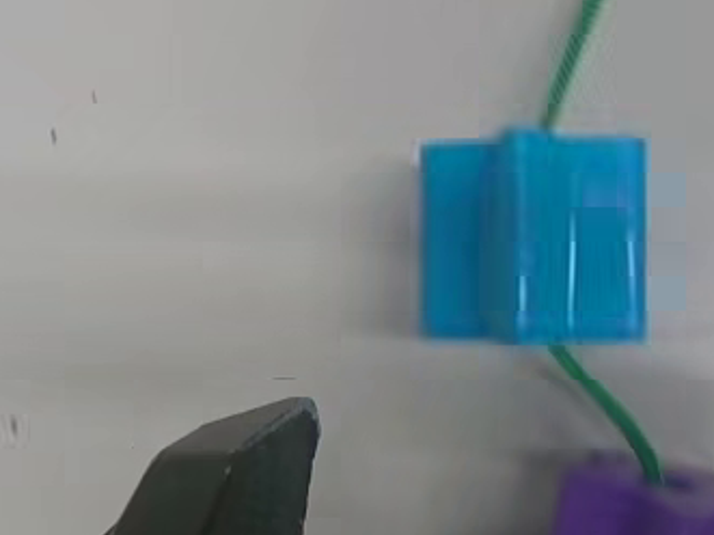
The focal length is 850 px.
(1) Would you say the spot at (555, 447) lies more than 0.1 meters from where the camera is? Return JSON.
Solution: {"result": true}
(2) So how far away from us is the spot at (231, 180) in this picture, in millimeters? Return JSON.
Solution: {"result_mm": 149}
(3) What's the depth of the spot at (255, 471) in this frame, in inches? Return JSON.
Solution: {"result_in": 3.1}
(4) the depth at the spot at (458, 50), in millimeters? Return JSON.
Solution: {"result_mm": 143}
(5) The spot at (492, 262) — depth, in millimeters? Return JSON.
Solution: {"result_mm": 114}
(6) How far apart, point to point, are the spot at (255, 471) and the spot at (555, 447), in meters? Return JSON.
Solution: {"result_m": 0.066}
